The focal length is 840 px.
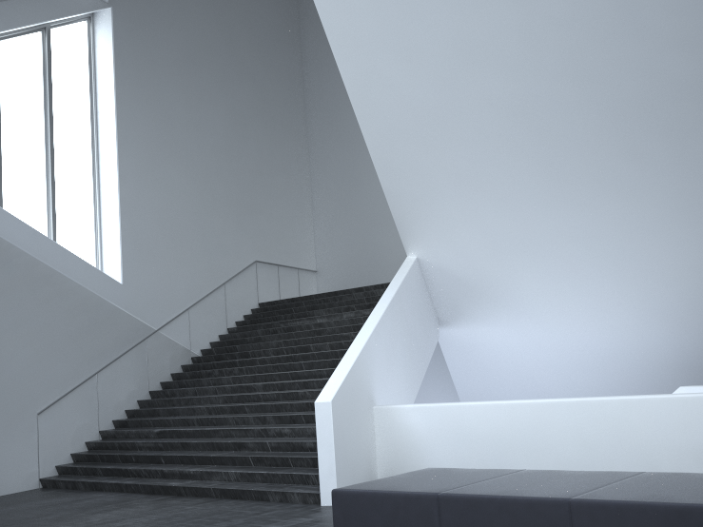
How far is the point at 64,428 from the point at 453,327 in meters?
7.79

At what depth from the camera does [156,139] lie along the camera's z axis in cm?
1879

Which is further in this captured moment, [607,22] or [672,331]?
[672,331]

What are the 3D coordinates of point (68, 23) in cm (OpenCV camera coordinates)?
(-578, -492, 1752)

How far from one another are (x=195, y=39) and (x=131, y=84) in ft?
10.0

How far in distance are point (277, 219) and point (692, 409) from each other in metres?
15.5

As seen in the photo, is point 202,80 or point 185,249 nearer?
point 185,249

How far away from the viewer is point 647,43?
968 cm

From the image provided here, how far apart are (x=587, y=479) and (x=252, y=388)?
9427 mm

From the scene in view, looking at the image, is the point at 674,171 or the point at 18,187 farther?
the point at 18,187

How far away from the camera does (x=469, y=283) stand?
1581 centimetres

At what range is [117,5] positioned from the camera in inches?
714

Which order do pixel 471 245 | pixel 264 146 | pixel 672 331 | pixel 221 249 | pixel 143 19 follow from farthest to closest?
1. pixel 264 146
2. pixel 221 249
3. pixel 143 19
4. pixel 471 245
5. pixel 672 331

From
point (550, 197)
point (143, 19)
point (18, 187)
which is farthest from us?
point (143, 19)

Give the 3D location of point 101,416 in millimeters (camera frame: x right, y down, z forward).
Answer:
(-4774, 2918, 16185)

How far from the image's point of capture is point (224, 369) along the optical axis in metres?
17.1

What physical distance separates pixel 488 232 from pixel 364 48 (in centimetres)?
384

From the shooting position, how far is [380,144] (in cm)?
1390

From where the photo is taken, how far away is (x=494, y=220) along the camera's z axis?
45.5ft

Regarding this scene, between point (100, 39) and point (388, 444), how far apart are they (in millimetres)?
11146

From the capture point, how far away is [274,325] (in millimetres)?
19351

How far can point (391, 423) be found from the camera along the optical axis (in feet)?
38.9

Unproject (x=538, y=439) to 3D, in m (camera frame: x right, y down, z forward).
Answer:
(2.32, 2.17, 10.33)
